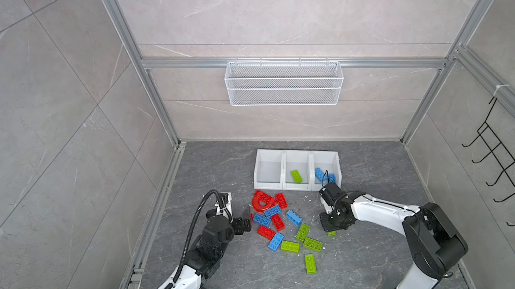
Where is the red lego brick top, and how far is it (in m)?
(280, 197), 0.999 m
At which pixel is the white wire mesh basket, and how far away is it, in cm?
(319, 86), 89.7 cm
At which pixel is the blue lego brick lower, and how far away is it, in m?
(274, 243), 0.881 m
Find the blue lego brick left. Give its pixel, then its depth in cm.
(261, 220), 93.3 cm
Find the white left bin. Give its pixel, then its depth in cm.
(268, 174), 108.8 cm
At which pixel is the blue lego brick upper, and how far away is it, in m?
(275, 210), 0.958 m
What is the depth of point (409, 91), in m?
1.056
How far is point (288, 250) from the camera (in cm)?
86.6
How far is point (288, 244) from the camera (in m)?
0.876
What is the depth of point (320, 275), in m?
0.824
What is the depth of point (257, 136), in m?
1.261
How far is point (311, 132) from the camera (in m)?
1.237
